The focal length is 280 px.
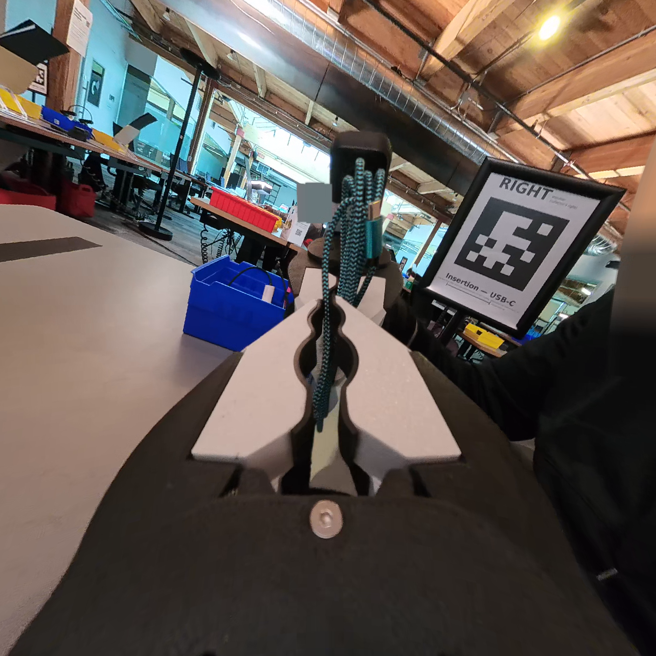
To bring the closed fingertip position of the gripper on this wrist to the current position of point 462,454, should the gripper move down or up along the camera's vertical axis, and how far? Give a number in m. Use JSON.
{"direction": "down", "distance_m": 0.045}

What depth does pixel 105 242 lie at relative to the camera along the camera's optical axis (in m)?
0.619

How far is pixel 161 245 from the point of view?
3.170 meters

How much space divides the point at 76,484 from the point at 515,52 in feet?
15.092

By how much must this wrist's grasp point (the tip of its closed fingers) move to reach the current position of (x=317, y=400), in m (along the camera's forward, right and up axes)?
(0.001, -0.006, -0.056)

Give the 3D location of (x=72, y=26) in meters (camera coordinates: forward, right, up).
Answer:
(2.870, -2.660, 3.148)

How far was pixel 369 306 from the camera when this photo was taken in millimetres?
187

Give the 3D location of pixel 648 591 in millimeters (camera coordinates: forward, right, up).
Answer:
(198, 231, -189)

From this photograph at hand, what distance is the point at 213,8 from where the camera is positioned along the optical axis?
3.139 meters

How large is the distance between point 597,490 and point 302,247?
5.907 ft

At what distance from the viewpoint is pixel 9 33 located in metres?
1.524

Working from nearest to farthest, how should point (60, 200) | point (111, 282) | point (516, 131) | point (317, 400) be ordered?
1. point (317, 400)
2. point (111, 282)
3. point (60, 200)
4. point (516, 131)

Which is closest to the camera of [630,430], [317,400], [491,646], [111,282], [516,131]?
[491,646]

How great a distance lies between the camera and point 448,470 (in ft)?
0.199

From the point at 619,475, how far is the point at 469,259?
0.477m

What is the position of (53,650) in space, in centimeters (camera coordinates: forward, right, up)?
(3.8, -3.8, -4.5)

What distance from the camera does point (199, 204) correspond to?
1610 mm

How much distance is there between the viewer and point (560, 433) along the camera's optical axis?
0.978ft

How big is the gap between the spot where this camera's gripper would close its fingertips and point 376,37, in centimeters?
472.3

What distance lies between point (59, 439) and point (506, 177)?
0.790 meters

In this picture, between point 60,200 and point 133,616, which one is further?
point 60,200

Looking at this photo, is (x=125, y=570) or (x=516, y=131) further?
(x=516, y=131)

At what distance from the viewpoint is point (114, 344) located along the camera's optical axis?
0.340 metres

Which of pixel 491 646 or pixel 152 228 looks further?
pixel 152 228

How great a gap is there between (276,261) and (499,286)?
6.685 ft

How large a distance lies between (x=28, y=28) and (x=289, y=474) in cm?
272.4

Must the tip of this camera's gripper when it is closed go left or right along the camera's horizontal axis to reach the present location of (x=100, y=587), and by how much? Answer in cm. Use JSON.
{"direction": "left", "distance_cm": 3.5}
